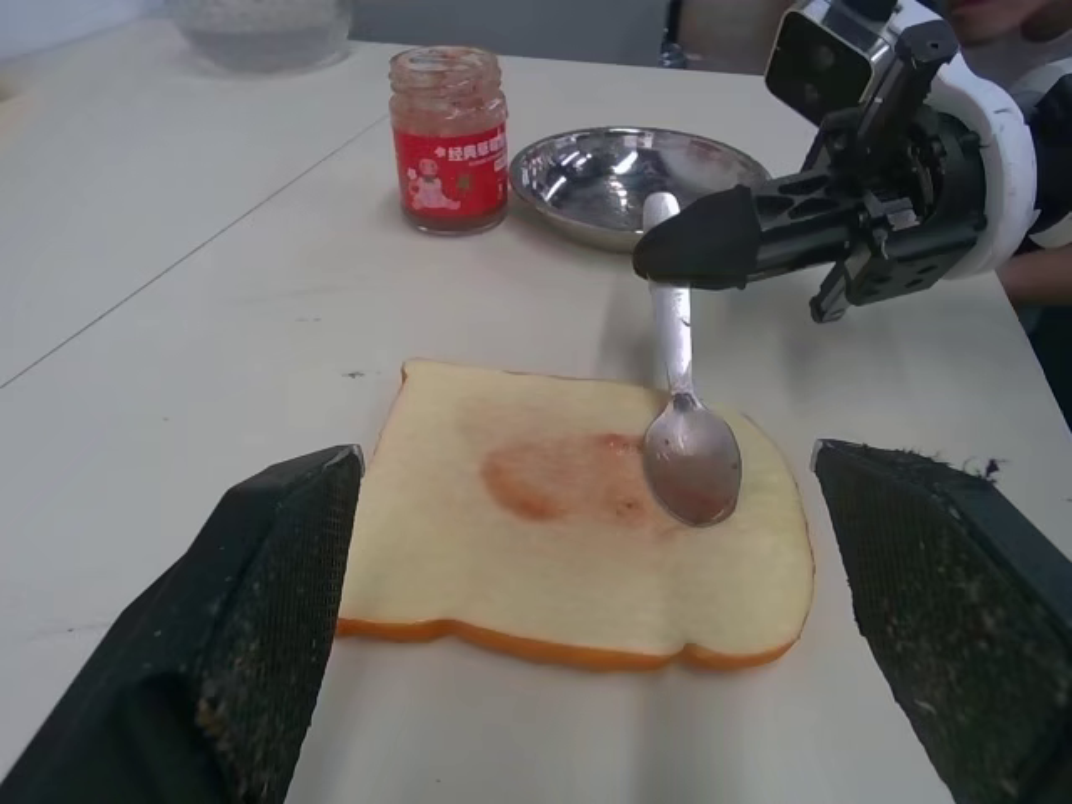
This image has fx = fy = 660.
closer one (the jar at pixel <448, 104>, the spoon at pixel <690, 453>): The spoon
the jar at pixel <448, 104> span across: 53 mm
